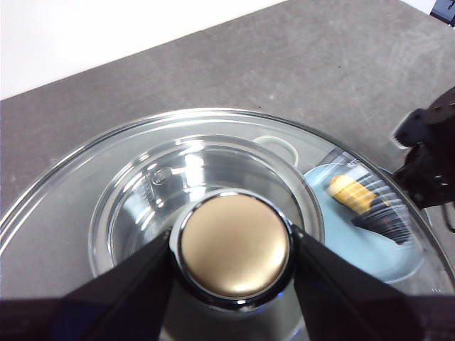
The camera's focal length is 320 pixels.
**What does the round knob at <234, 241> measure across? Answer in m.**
Approx. 0.035 meters

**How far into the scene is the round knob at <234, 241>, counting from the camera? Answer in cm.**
Approx. 10.4 centimeters

